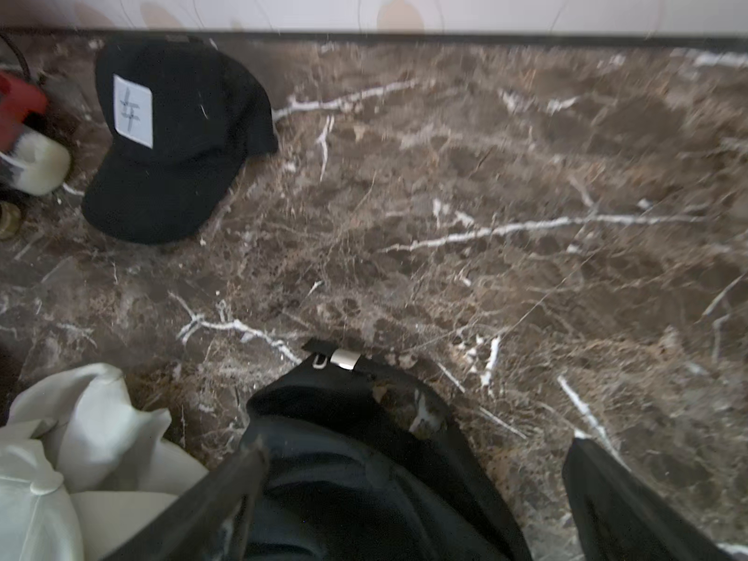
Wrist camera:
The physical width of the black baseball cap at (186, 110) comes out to 0.163 meters.
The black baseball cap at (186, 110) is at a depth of 0.296 meters.
